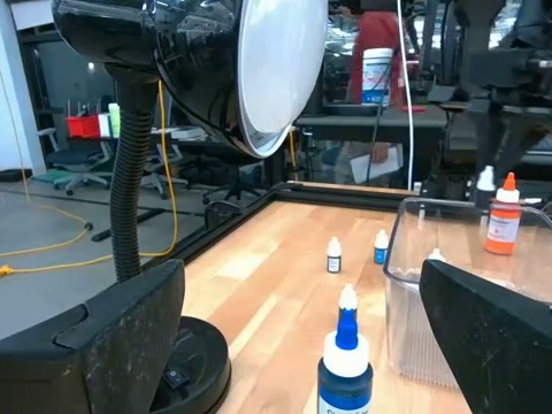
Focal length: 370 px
Input: closer to camera: the spot at (x=250, y=390) or the blue-topped bottle at pixel (x=344, y=359)?
Output: blue-topped bottle at pixel (x=344, y=359)
Input: Find the depth of the spot at (x=6, y=130). Answer in cm. Digits only.
Output: 328.5
Input: Out of the spot at (x=337, y=248) and the spot at (x=67, y=165), which is closer in?
Output: spot at (x=337, y=248)
Input: Let me know the depth of the spot at (x=274, y=344). Answer in cm. Digits only.
Output: 37.1
Input: What's the distance between the spot at (x=374, y=397) and the blue-topped bottle at pixel (x=344, y=359)? Answer in cm. Digits only.
Output: 11.9
Input: whats closer to the camera the spot at (x=21, y=85) or the spot at (x=374, y=397)
Output: spot at (x=374, y=397)
